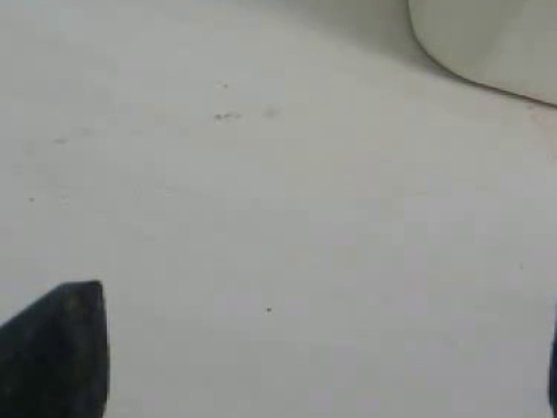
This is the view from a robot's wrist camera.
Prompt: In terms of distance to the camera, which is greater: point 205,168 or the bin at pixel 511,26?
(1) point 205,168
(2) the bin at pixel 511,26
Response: (2) the bin at pixel 511,26

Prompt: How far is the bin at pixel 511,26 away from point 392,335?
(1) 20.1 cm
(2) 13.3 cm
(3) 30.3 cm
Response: (1) 20.1 cm

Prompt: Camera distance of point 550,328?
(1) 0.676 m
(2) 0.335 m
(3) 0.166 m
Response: (2) 0.335 m

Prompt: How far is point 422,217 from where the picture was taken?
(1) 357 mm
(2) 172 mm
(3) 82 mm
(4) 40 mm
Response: (1) 357 mm

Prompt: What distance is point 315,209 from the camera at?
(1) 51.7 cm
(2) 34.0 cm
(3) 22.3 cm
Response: (2) 34.0 cm

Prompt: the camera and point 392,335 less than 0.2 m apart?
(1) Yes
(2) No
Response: (2) No

